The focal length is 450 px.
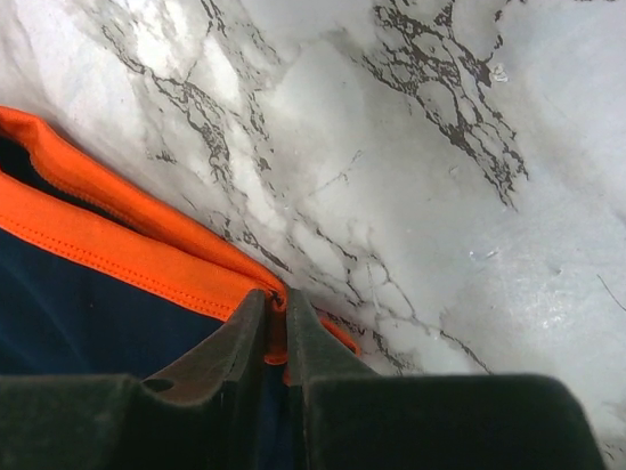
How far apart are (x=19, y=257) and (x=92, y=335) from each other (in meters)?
0.041

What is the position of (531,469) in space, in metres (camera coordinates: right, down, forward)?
(0.015, 0.016, 0.030)

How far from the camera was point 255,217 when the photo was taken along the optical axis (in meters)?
0.154

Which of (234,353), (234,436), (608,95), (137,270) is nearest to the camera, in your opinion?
(234,436)

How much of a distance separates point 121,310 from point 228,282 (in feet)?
0.155

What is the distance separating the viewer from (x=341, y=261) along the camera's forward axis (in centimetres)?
15.1

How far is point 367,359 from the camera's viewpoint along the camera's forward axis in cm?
15.7

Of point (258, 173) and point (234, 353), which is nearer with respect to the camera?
point (234, 353)

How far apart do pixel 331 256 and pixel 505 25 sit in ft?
0.277

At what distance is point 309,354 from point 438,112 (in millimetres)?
84

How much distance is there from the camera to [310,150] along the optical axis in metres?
0.145

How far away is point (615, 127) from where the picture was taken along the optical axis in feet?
0.413

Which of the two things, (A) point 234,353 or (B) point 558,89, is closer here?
(A) point 234,353

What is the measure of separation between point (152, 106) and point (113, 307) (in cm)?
7.6

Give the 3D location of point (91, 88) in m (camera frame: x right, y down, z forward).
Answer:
(-0.079, -0.052, 0.156)

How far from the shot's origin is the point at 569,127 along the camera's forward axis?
0.420 feet

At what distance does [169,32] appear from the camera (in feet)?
0.479

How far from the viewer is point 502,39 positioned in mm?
127

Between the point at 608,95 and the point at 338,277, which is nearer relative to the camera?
the point at 608,95

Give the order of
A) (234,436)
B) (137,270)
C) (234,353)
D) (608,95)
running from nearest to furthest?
(234,436)
(234,353)
(608,95)
(137,270)

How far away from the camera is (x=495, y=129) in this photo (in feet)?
0.434

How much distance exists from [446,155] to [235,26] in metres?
0.077

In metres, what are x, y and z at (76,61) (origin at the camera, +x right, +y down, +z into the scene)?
(-0.084, -0.062, 0.155)
